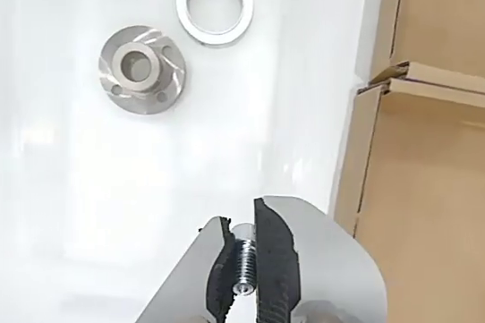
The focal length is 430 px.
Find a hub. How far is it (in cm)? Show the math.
Pixel: (145, 68)
Opposite edges: (109, 38), (174, 103)
Size in pixels = √((174 − 109)² + (103 − 38)²) = 92 px
Actual size ≈ 5.8 cm
Depth = focal length × actual size ÷ size in pixels = 430 × 5.8 ÷ 92 = 27.1 cm
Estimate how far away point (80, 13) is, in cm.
27.9
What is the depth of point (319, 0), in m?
0.290
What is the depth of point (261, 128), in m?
0.305
